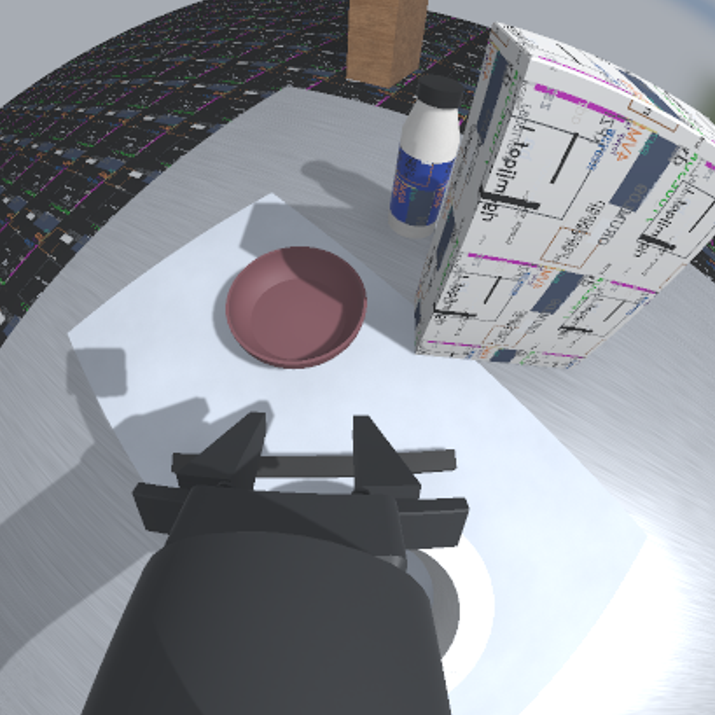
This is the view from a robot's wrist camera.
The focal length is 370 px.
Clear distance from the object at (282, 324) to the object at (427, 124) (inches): 2.9 inches
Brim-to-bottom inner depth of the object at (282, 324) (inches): 0.8 inches
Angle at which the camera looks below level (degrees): 64°
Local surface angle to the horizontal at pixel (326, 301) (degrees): 0°
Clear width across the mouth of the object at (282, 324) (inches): 3.4 inches
